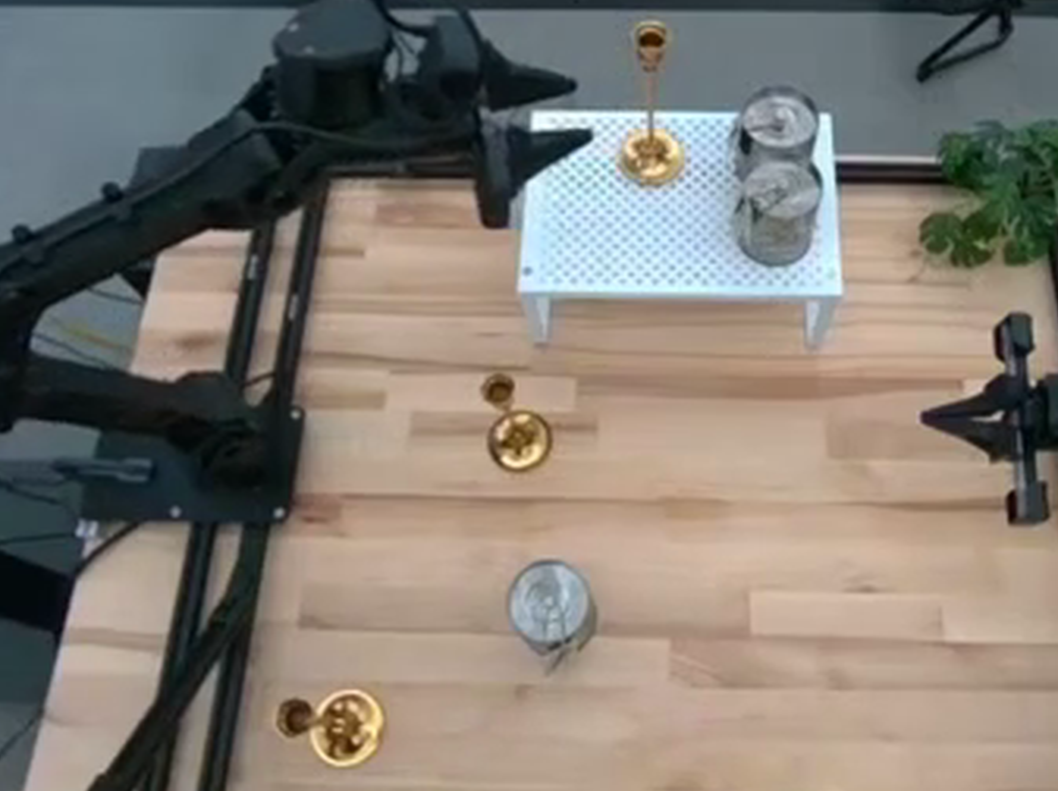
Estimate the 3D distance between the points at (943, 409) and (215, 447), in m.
0.657
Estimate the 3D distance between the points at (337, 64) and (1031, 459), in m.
0.630
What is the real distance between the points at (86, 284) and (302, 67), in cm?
21.1
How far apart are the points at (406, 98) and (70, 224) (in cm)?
24.2
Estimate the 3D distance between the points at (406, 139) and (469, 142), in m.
0.047
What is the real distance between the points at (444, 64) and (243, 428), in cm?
42.6
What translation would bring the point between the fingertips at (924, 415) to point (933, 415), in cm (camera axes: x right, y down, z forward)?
0.9, 0.0, 0.4
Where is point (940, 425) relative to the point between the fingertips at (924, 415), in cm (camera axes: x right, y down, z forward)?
1.1, 0.7, -0.9
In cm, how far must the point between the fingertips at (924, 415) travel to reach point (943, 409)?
1.7
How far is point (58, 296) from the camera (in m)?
0.676
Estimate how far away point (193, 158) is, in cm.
69.9
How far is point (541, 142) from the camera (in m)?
0.764
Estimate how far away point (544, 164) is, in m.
0.785
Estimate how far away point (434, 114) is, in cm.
73.5
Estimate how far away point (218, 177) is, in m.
0.692
